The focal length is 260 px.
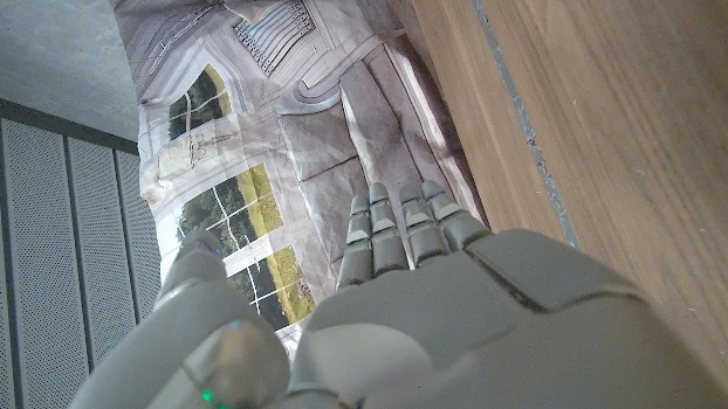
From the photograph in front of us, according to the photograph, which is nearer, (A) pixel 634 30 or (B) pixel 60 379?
(A) pixel 634 30

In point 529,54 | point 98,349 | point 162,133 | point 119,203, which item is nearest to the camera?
point 529,54

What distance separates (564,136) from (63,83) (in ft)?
5.440

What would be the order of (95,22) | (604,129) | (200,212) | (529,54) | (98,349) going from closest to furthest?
(604,129) → (529,54) → (200,212) → (95,22) → (98,349)

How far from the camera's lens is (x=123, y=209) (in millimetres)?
1320

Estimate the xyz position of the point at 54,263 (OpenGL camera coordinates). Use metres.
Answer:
(-1.242, -0.219, -1.043)

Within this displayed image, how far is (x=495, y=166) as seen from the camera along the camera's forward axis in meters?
0.403

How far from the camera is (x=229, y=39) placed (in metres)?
0.675

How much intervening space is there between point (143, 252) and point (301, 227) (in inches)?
50.59

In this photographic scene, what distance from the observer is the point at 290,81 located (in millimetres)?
675

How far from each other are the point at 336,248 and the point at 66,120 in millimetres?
1513

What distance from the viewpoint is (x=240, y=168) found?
1.994 ft

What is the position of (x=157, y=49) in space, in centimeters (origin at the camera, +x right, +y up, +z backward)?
(-57.1, 39.3, -73.1)

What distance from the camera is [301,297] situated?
1.839 feet

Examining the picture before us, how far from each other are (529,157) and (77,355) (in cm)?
163.1

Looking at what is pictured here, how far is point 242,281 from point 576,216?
0.609 meters

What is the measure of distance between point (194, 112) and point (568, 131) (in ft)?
2.721

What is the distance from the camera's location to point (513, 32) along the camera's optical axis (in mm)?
256

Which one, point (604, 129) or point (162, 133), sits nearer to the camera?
point (604, 129)

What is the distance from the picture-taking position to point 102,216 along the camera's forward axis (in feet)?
4.042

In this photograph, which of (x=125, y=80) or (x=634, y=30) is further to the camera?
(x=125, y=80)

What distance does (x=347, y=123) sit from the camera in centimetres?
63.8

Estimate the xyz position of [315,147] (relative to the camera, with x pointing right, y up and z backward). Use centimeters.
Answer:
(-11.4, 12.2, -61.7)
